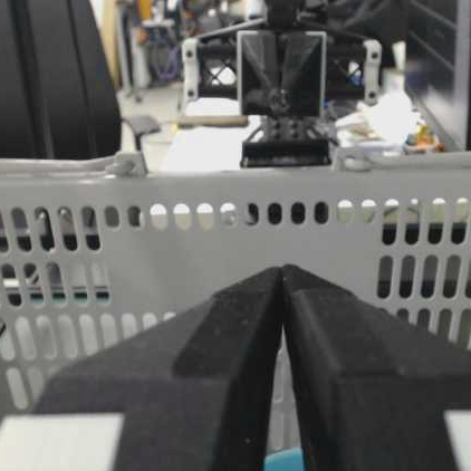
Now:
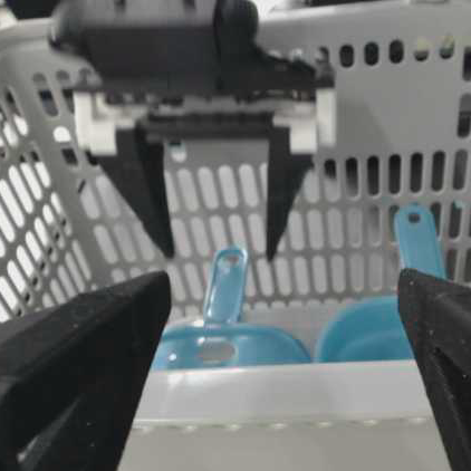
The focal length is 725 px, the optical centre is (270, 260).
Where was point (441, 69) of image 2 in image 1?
[361, 232]
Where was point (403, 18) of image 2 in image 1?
[328, 183]
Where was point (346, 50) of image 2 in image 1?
[274, 208]
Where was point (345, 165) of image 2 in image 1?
hidden
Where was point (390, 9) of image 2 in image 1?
[316, 174]
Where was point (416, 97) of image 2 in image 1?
[339, 256]
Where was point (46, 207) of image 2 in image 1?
out of view
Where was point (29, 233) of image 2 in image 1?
out of view
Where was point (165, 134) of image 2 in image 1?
moved
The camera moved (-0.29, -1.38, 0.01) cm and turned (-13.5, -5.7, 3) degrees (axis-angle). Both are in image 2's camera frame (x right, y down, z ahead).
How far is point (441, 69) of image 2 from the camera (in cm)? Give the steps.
Match in image 1: (361, 232)
Lens distortion: small
Without the rotation = (361, 232) rotated by (13.5, 5.7, -3) degrees = (434, 47)
Disparity in y = 47 - 69 = -22 px
Pixels from centre = 47 - 260 = -213 px
Depth = (focal length · move down - pixels from centre · move ahead) / disparity = (725 · (-1.38) - (-213) · 0.01) / (-22) = (-1000.5 - (-2.13)) / (-22) = -998.37 / (-22) = 45.4 cm
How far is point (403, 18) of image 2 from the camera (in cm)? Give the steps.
Match in image 1: (328, 183)
Lens distortion: small
Without the rotation = (328, 183) rotated by (13.5, 5.7, -3) degrees = (398, -5)
Disparity in y = -5 - 18 = -23 px
Pixels from centre = -5 - 260 = -265 px
Depth = (focal length · move down - pixels from centre · move ahead) / disparity = (725 · (-1.38) - (-265) · 0.01) / (-23) = (-1000.5 - (-2.65)) / (-23) = -997.85 / (-23) = 43.4 cm
